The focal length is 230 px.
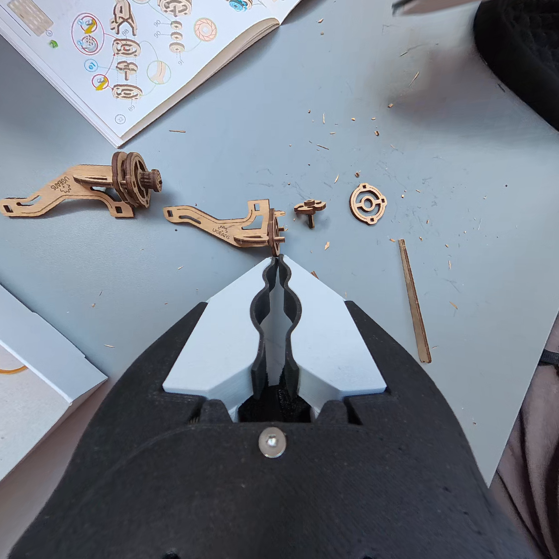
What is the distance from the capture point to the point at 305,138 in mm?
177

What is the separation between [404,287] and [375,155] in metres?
0.108

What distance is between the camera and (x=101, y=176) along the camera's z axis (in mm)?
128

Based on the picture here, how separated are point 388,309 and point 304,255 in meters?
0.078

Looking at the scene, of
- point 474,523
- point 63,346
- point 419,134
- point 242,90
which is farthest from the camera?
point 419,134

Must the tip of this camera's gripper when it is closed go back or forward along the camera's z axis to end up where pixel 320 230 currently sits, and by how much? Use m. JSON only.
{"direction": "forward", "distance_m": 0.022}

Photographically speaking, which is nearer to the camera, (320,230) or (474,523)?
(474,523)

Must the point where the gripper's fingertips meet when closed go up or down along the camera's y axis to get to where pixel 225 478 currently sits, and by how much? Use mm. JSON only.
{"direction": "down", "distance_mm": 53}

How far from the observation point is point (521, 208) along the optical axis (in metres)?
0.211

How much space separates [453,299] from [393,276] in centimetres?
5.7

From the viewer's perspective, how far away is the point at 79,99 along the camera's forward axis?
0.148 m

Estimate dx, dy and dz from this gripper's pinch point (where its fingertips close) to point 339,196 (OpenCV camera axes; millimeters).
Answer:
(47, -49, 27)

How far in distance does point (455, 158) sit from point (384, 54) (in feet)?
0.342

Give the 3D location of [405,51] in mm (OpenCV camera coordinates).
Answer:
(106, -193, 198)

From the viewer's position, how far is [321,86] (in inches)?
7.17

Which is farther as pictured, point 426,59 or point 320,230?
point 426,59

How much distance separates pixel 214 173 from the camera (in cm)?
16.3

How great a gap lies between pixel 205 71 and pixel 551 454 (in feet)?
1.321

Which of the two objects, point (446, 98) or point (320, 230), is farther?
point (446, 98)

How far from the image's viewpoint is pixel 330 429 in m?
0.052

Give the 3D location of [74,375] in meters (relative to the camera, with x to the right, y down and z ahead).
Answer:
(-0.107, 0.050, 0.123)

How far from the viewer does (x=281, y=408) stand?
151 mm

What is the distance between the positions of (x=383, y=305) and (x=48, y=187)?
228 mm

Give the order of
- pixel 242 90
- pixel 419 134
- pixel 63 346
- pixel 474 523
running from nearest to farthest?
pixel 474 523
pixel 63 346
pixel 242 90
pixel 419 134

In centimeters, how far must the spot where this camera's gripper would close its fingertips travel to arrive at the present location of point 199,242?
5.5

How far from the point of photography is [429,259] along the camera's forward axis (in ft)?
0.625

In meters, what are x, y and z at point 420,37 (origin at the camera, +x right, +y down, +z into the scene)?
(0.122, -0.208, 0.202)
